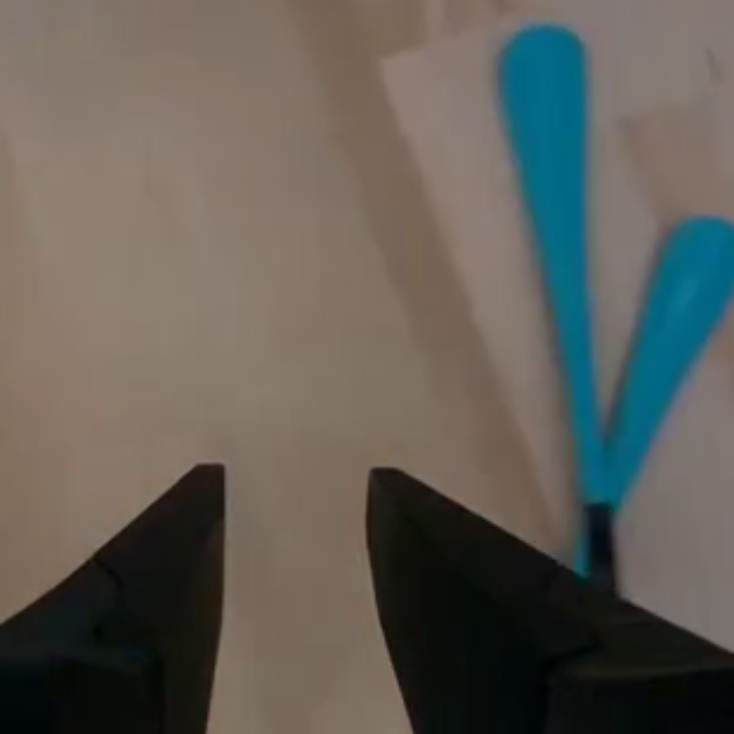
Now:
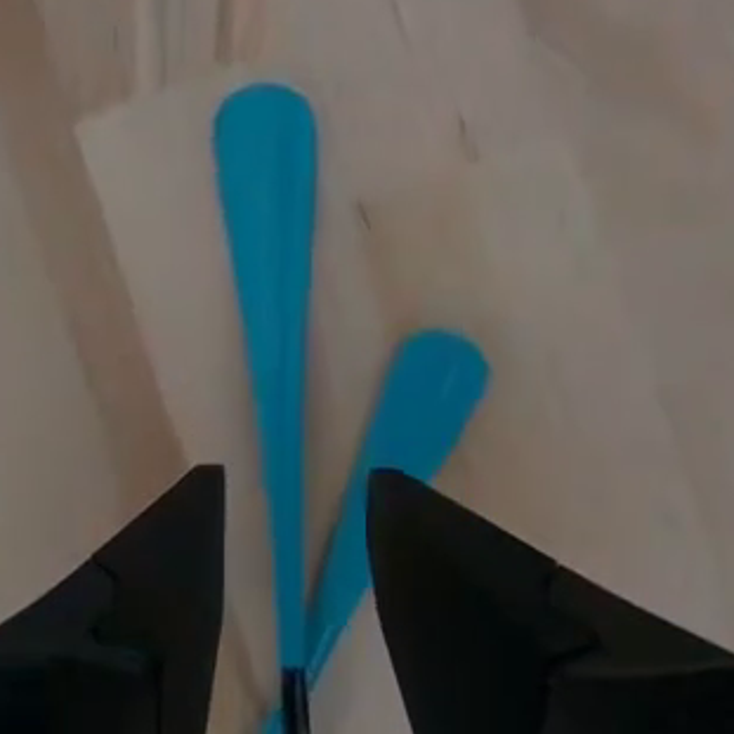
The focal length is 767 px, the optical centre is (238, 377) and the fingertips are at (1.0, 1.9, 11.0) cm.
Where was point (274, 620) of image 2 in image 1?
[572, 451]
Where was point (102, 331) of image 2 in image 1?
[408, 227]
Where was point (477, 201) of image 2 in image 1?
[727, 113]
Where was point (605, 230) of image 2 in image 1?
out of view
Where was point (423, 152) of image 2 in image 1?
[678, 74]
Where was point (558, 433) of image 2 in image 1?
out of view
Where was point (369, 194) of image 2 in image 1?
[632, 112]
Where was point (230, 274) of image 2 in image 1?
[516, 179]
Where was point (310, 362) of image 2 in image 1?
[590, 247]
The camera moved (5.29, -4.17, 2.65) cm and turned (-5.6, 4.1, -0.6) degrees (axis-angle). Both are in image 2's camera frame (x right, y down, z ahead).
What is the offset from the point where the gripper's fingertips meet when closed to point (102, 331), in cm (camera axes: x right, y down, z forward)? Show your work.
Match in image 1: (408, 227)
Lens distortion: small
With the camera's turn undone = (408, 227) rotated by (5.6, -4.1, 0.6) degrees = (357, 151)
Disparity in x = 357 − 102 = 255 px
Pixels from centre = 357 − 238 = 119 px
Depth = (focal length × move right − pixels from centre × move ahead) / disparity = (767 × 5.29 − 119 × 2.65) / 255 = (4057.43 − 315.35) / 255 = 3742.08 / 255 = 14.7 cm
Right of the camera = (x − centre x) × depth / focal length = (102 − 238) × 14.7 / 767 = -2.6 cm
Down from the camera = (y − centre y) × depth / focal length = (331 − 377) × 14.7 / 767 = -0.9 cm
From the fingertips = (right, down, depth) − fingertips = (-2.6, -0.9, 14.7) − (1.0, 1.9, 11.0) = (-3.6, -2.8, 3.7) cm
If I closed now, would that point be between the fingertips? no
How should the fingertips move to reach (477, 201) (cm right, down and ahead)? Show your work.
Match in image 1: (727, 113)
Lens distortion: small
With the camera's turn undone = (727, 113) rotated by (5.6, -4.1, 0.6) degrees = (673, 44)
Disparity in x = 673 − 477 = 196 px
Pixels from centre = 673 − 238 = 435 px
Depth = (focal length × move right − pixels from centre × move ahead) / disparity = (767 × 5.29 − 435 × 2.65) / 196 = (4057.43 − 1152.75) / 196 = 2904.68 / 196 = 14.8 cm
Right of the camera = (x − centre x) × depth / focal length = (477 − 238) × 14.8 / 767 = 4.6 cm
Down from the camera = (y − centre y) × depth / focal length = (201 − 377) × 14.8 / 767 = -3.4 cm
From the fingertips = (right, down, depth) − fingertips = (4.6, -3.4, 14.8) − (1.0, 1.9, 11.0) = (3.6, -5.3, 3.8) cm
If I closed now, would that point be between the fingertips? no
